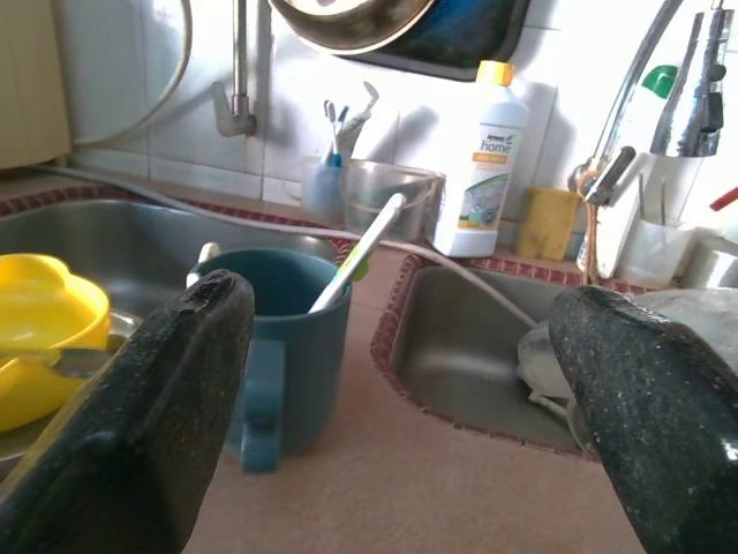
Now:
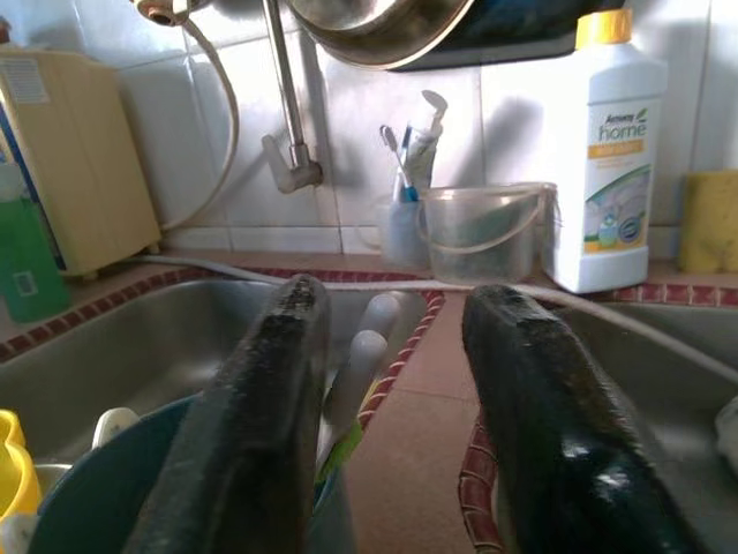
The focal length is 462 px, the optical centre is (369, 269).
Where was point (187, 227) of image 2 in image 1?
[101, 148]
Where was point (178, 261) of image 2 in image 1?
[94, 178]
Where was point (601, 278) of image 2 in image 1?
[465, 248]
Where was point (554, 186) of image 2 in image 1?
[444, 176]
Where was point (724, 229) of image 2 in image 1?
[544, 228]
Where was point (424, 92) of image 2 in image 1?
[365, 83]
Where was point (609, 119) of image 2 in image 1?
[489, 136]
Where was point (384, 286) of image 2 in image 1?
[303, 231]
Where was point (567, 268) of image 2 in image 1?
[443, 237]
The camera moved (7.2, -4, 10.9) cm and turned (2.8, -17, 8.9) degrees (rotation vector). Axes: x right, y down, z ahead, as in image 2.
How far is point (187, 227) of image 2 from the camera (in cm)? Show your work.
Same point in image 1: (101, 148)
Lens distortion: small
With the camera's turn undone = (101, 148) rotated by (-2.8, 17, -8.9) degrees = (251, 212)
Disparity in x = 251 - 187 = 64 px
Pixels from centre = 251 - 369 = -118 px
Depth = (focal length * move right - pixels from centre * move ahead) / disparity = (462 * 7.2 - (-118) * 10.9) / 64 = (3326.4 - (-1286.2)) / 64 = 4612.6 / 64 = 72.1 cm
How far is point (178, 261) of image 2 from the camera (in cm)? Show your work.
Same point in image 1: (94, 178)
Lens distortion: small
With the camera's turn undone = (94, 178) rotated by (-2.8, 17, -8.9) degrees = (249, 239)
Disparity in x = 249 - 178 = 71 px
Pixels from centre = 249 - 369 = -120 px
Depth = (focal length * move right - pixels from centre * move ahead) / disparity = (462 * 7.2 - (-120) * 10.9) / 71 = (3326.4 - (-1308)) / 71 = 4634.4 / 71 = 65.3 cm
